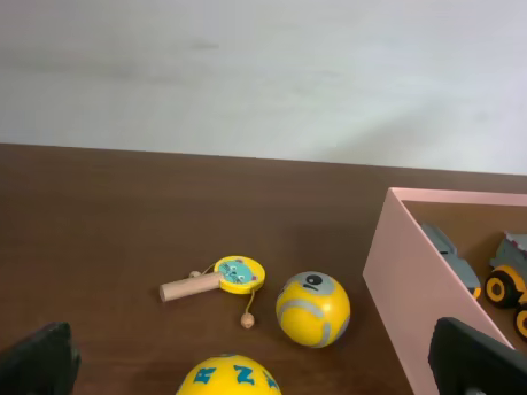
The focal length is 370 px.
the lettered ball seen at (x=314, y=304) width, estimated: 5.5 centimeters.
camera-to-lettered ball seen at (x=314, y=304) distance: 27.3 centimeters.
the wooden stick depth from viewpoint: 32.8 centimeters.
